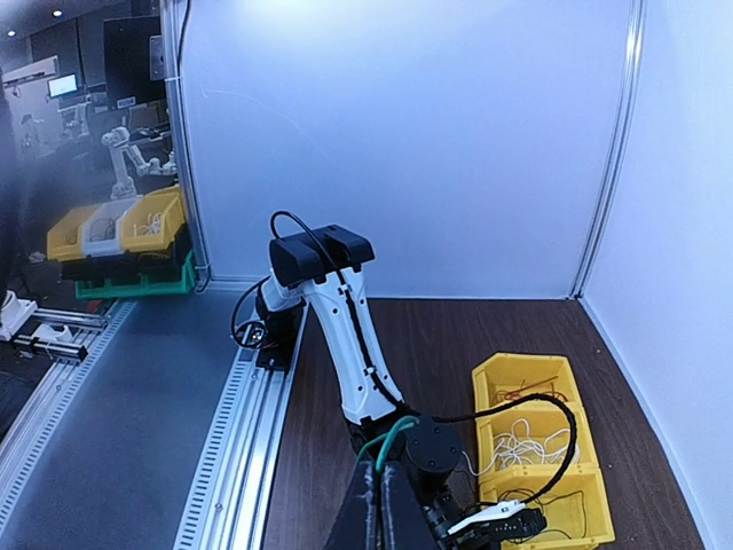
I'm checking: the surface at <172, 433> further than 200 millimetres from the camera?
Yes.
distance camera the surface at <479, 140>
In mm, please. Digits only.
792
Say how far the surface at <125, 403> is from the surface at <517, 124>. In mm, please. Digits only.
993
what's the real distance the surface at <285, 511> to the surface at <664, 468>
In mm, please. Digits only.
662
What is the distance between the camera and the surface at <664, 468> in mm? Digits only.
507
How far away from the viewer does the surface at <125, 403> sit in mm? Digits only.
617
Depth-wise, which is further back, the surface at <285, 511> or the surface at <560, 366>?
surface at <560, 366>
